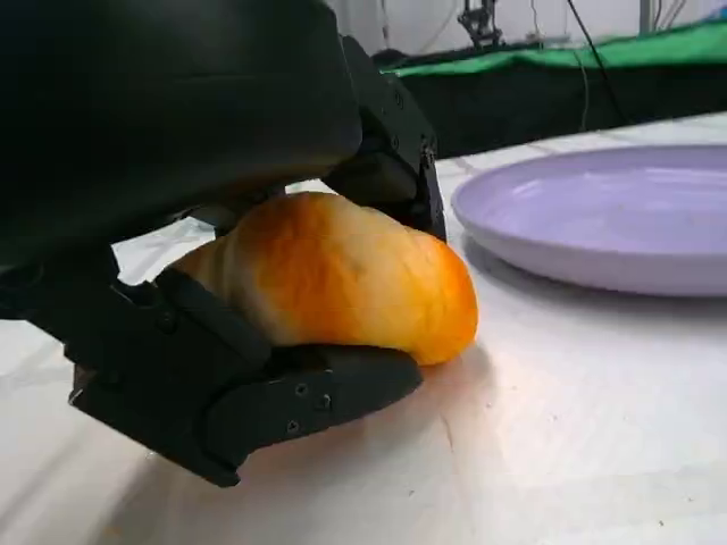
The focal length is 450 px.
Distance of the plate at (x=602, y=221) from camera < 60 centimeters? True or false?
True.
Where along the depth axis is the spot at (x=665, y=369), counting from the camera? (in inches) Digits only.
5.6
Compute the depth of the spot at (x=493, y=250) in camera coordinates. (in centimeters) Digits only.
21.5
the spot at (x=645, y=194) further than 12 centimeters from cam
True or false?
True.
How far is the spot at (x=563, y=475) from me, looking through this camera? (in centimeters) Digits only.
11.3
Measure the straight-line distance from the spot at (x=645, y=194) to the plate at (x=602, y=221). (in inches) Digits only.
1.9
